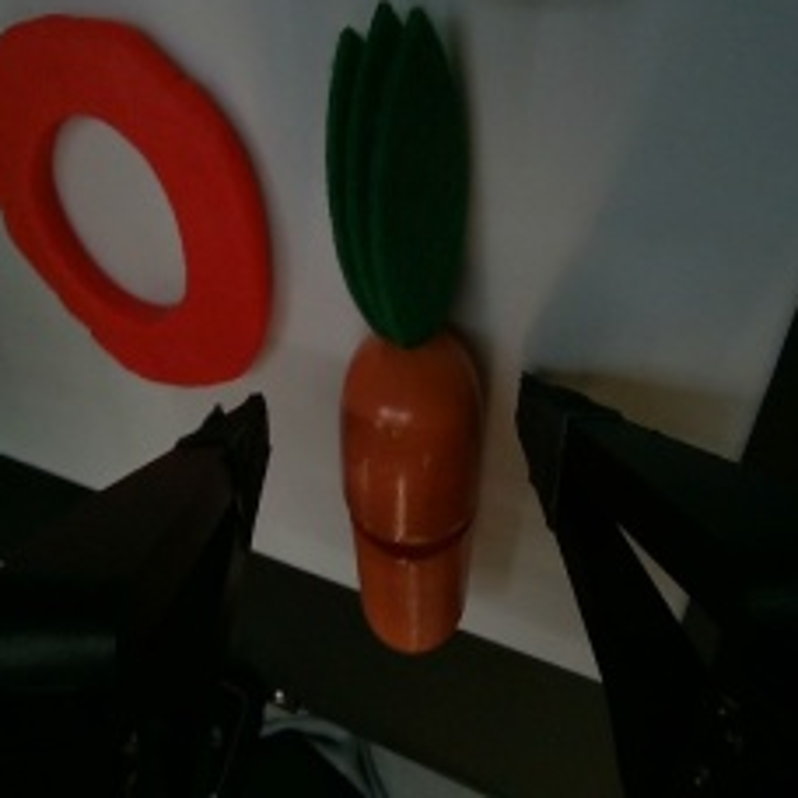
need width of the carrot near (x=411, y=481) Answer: 35 mm
